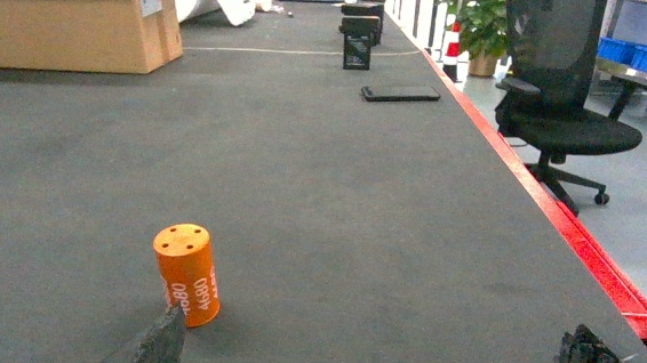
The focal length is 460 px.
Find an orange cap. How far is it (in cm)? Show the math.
Position in the image: (186, 273)
Edge pixels: (179, 224), (196, 326)
Apparent span = √((196 - 179)² + (326 - 224)²) = 103 px
True span ≈ 9.1 cm
Distance from the camera = focal length · true span / apparent span = 460 · 9.1 / 103 = 40.6 cm
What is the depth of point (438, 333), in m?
0.405
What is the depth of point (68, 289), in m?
0.444
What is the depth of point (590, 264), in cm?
50.3
